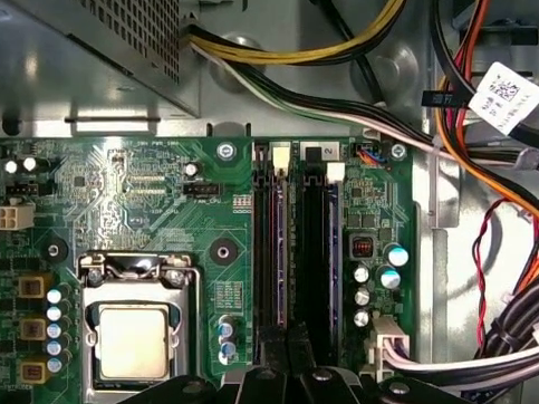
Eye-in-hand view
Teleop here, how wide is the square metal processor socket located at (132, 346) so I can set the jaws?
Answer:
3.0 cm
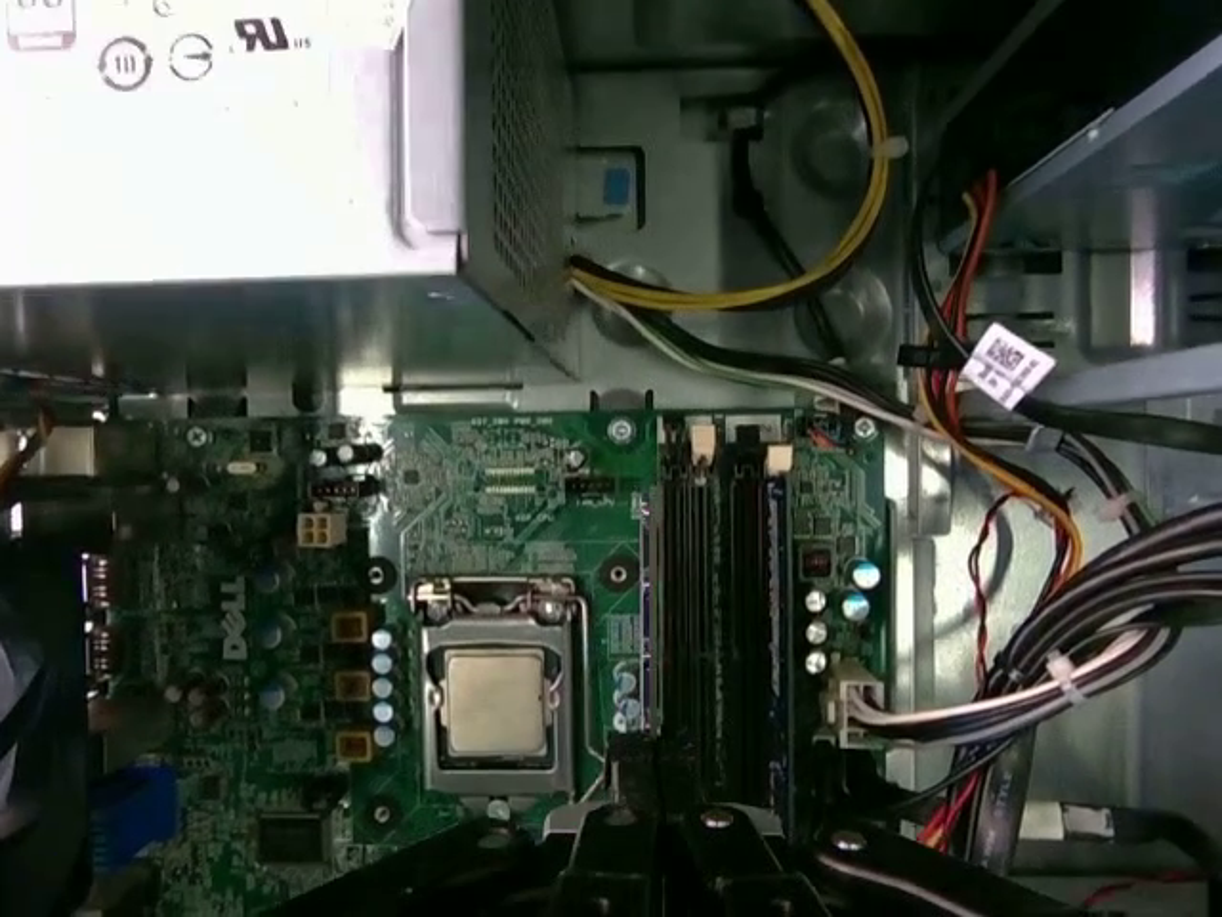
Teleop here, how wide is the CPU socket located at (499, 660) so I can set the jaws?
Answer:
4.5 cm
